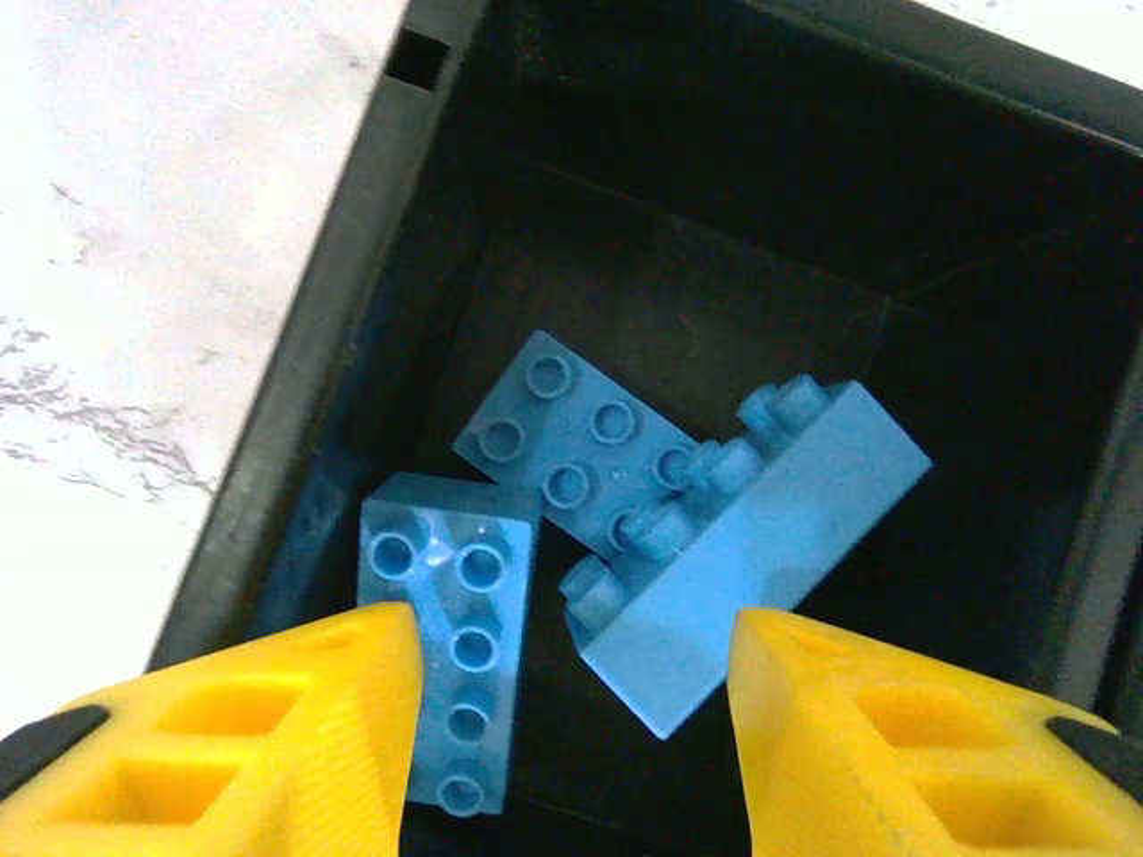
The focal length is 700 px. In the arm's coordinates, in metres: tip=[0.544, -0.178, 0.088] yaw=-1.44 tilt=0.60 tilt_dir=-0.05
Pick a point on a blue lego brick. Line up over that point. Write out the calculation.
Blue lego brick: pixel (447, 543)
Going straight down, the gripper lands at: (541, 572)
Offset right in the image ≈ -0.019 m
Offset up in the image ≈ 0.010 m
Image right, in the arm's axes = (cos(yaw), sin(yaw)) = (cos(-1.44), sin(-1.44)) = (0.130, -0.991)
Image up, in the arm's axes = (-sin(yaw), cos(yaw)) = (0.991, 0.130)
Move = offset right × image right + offset up × image up = -0.019 × (0.130, -0.991) + 0.010 × (0.991, 0.130) = (0.007, 0.020) m
Goal = tip + move = (0.544, -0.178) + (0.007, 0.020) = (0.551, -0.158) m
Distance to move = √(0.007² + 0.020²) = 0.021 m
Already lined up (within 0.02 m)? 0.021 ≥ 0.02, so no
